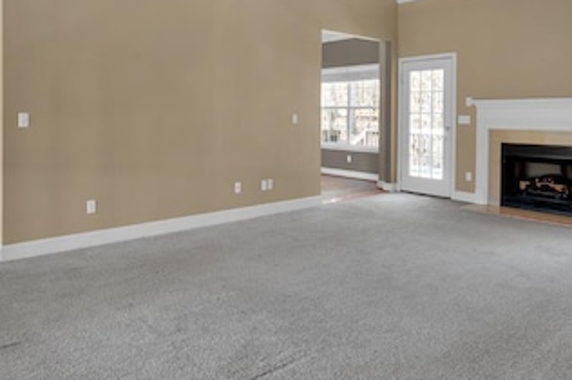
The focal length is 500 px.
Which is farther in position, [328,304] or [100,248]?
[100,248]

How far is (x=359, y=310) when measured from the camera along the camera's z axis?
3.30 meters

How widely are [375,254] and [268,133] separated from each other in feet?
6.84

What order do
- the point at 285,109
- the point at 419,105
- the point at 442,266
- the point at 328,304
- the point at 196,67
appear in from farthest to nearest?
the point at 419,105, the point at 285,109, the point at 196,67, the point at 442,266, the point at 328,304

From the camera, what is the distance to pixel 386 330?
9.93 ft

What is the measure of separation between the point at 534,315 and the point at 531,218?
3.10m

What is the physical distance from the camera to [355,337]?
2.93 m

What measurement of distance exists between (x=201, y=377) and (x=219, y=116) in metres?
3.36

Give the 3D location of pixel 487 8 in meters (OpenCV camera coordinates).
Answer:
(2.67, -2.43, 6.55)

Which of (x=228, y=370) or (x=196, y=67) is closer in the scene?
(x=228, y=370)

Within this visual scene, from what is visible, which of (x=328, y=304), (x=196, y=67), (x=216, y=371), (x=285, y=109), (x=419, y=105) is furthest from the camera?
(x=419, y=105)

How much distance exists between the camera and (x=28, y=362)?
256 cm

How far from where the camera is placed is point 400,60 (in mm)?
7636

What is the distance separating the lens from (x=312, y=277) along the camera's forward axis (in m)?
3.89

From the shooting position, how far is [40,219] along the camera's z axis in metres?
4.26

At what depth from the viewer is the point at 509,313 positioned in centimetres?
329

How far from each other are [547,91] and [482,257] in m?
2.89

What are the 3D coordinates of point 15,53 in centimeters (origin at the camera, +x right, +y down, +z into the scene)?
(-224, -113, 393)

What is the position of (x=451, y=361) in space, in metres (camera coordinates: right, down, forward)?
(0.81, 0.82, 2.70)

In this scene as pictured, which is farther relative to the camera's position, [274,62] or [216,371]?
[274,62]

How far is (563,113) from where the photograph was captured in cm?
603

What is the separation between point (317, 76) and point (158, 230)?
2.84 metres

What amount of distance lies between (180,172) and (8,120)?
1692 millimetres
